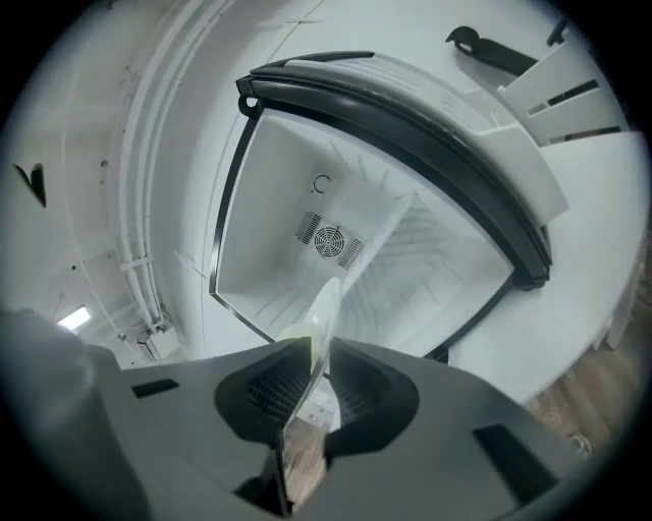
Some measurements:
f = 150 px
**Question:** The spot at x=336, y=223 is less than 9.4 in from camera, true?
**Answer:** no

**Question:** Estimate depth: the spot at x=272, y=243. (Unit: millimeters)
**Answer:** Looks like 416 mm.

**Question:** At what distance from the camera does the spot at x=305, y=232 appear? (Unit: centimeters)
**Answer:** 42.3 cm from the camera.

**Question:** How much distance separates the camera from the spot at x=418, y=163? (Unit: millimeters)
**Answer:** It's roughly 123 mm from the lens.

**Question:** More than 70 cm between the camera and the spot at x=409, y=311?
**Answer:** no

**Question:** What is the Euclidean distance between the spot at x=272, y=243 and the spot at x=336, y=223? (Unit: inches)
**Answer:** Straight line: 7.2 in.

